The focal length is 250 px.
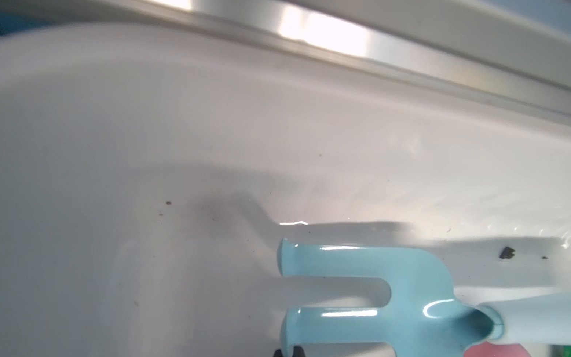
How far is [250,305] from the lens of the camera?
101 mm

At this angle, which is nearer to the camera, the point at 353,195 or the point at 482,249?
the point at 353,195

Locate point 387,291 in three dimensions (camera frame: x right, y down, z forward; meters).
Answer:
(0.047, 0.049, 0.109)

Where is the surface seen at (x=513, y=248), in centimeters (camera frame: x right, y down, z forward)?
(12.8, 3.7, 13.2)

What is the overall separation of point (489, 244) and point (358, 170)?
3.67 inches

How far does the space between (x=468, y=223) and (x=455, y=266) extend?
21mm

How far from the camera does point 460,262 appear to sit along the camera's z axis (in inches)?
4.79

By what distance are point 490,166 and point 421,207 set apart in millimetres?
30

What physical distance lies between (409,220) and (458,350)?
0.183 feet

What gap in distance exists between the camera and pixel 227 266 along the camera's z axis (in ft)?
0.329

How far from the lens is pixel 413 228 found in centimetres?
11.6

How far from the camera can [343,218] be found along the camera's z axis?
10.9 cm

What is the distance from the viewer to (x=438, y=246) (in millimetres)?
118

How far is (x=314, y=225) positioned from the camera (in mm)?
106

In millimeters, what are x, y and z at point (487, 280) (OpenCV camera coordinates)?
(108, 51, 125)

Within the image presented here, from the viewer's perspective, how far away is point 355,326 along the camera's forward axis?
0.100 meters

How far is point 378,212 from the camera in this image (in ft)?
0.365

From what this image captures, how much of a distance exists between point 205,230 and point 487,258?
14.4 centimetres

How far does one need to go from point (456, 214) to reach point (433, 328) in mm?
52
